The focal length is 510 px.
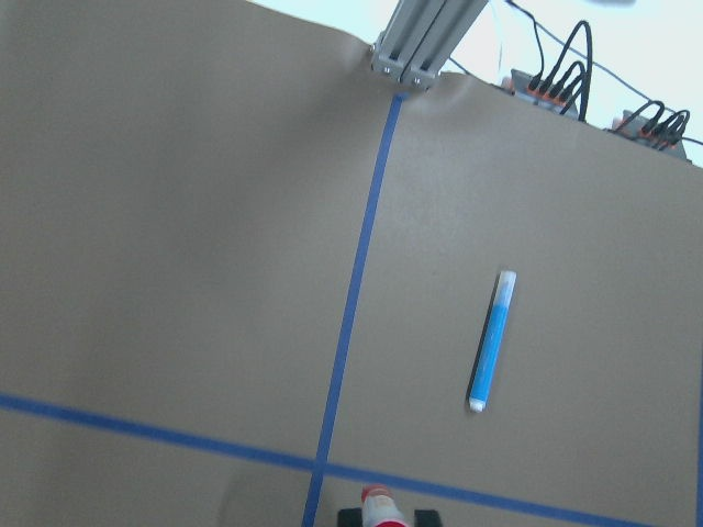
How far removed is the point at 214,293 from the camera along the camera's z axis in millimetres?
440

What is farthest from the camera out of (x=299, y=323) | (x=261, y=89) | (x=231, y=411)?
(x=261, y=89)

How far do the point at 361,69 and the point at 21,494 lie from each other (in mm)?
469

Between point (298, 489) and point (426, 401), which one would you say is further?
point (426, 401)

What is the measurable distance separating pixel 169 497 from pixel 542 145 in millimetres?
495

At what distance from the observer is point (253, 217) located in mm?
462

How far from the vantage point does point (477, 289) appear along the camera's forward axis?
0.502m

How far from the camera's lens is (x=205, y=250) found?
44.6 cm

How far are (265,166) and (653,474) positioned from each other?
48.8cm

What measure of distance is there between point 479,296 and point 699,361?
0.266 m

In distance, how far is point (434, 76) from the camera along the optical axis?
0.506m

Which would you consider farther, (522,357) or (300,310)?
(522,357)

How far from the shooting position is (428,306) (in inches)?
19.12

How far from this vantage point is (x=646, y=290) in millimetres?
551

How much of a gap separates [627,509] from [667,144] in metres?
0.467

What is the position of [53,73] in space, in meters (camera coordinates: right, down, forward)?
(-0.261, -0.169, 0.444)

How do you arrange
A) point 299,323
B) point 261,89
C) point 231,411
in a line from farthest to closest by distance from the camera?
point 261,89, point 299,323, point 231,411

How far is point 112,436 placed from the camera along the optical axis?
0.399 meters

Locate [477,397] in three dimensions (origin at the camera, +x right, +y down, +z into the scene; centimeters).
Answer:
(11.5, 12.1, 46.7)

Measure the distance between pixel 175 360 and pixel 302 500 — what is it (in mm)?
157

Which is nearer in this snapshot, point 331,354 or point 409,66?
point 331,354

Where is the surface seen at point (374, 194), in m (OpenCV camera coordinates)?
(0.022, -0.069, 0.495)

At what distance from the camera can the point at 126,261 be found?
0.428 m
